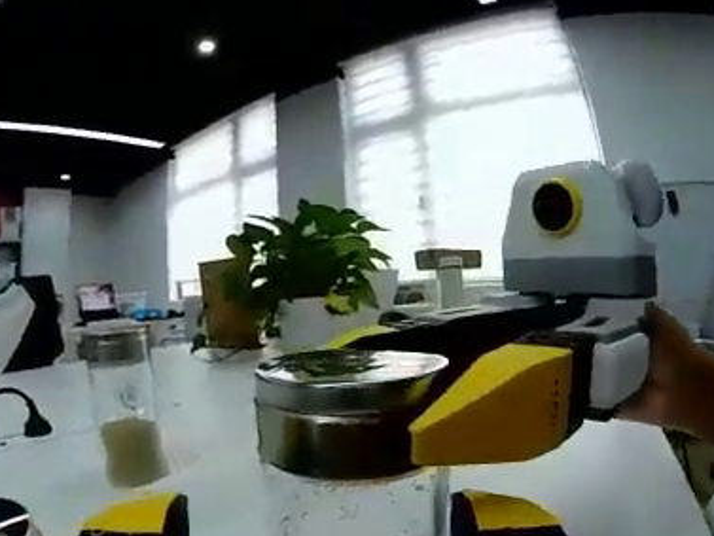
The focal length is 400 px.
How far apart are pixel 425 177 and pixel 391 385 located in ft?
8.425

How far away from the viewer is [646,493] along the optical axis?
0.603ft

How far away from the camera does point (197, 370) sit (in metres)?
0.742

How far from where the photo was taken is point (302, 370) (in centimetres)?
9.7

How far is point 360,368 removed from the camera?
0.098 m

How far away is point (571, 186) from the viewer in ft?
0.525

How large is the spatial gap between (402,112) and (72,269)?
4.309 meters

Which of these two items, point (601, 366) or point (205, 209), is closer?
point (601, 366)

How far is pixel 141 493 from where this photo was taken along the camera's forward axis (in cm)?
23.1

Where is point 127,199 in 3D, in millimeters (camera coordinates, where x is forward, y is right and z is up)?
(4574, -2963, 985)

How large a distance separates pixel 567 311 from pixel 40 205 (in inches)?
216.56

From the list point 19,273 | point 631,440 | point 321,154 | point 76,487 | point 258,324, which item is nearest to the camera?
point 76,487

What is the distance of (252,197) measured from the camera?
3379mm

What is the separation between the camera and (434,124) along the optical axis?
2.505 metres

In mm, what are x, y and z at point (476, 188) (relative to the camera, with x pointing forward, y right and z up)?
(2365, 737, 503)

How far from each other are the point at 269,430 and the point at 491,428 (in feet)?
0.169

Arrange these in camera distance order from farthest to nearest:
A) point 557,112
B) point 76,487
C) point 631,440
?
point 557,112 > point 631,440 > point 76,487

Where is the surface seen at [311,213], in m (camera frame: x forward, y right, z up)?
(0.961, -0.109, 0.135)

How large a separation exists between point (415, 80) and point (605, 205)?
276.2cm

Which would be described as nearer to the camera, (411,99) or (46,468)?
(46,468)

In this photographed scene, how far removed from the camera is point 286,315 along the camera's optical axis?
0.894 meters

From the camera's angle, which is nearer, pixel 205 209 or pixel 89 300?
pixel 89 300

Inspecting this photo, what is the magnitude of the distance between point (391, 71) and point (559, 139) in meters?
1.285
